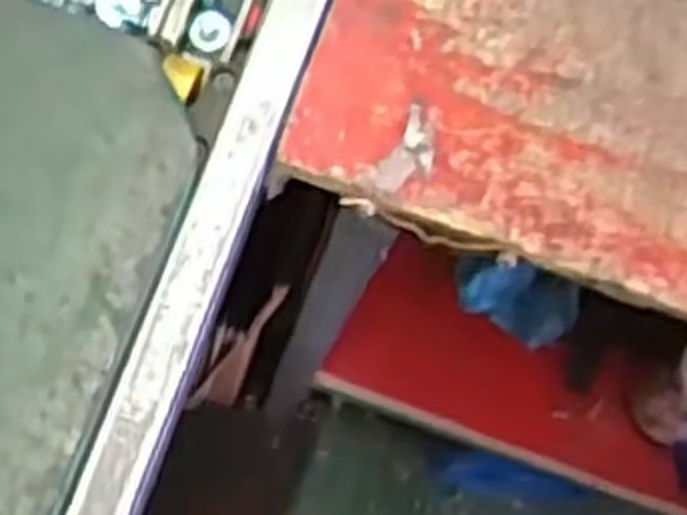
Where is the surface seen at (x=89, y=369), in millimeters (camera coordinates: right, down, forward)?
(-101, 45, 493)

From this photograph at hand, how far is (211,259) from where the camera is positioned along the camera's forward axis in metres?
0.51

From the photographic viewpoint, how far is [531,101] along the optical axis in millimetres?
562

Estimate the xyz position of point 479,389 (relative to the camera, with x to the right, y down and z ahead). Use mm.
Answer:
(110, 109, 1060)

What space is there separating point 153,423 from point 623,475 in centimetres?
62.7

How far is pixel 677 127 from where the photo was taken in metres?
0.57

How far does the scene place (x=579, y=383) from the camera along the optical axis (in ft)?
3.41

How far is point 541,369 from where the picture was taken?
105.0 centimetres

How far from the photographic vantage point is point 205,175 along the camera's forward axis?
0.53 meters

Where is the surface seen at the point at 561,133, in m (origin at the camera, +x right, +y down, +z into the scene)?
(0.094, -0.054, 0.562)

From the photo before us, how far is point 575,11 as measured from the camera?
1.893ft

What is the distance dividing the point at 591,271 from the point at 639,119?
7.3 cm

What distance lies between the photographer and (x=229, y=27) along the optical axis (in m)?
0.60

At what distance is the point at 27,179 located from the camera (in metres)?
0.50
